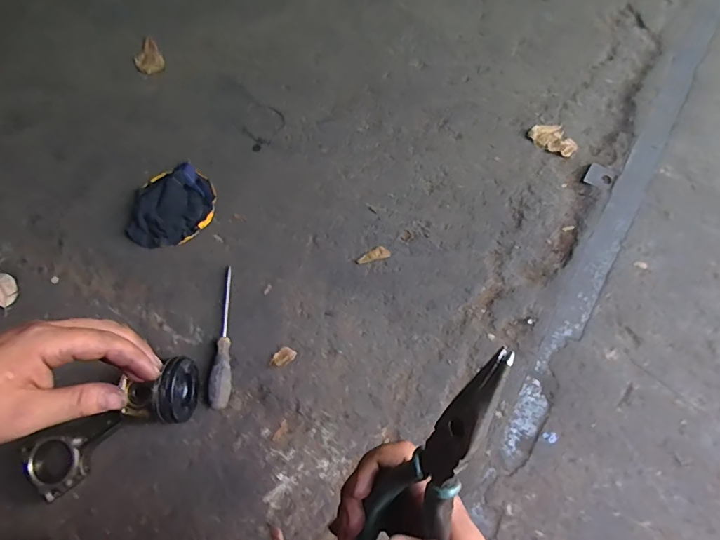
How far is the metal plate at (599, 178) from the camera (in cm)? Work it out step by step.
Opposite edges: (586, 170), (615, 180)
Actual size across the line of sight ≈ 5.7 cm
Size in the image = √((615 - 586)² + (180 - 170)²) = 31 px
Focal length ≈ 430 px
Distance = focal length × actual size / size in the image = 430 × 5.7 / 31 = 79.1 cm
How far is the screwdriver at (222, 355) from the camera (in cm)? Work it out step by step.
Opposite edges: (226, 268), (226, 406)
Actual size across the line of sight ≈ 22.7 cm
Size in the image = 406 - 268 = 138 px
Distance = focal length × actual size / size in the image = 430 × 22.7 / 138 = 70.7 cm
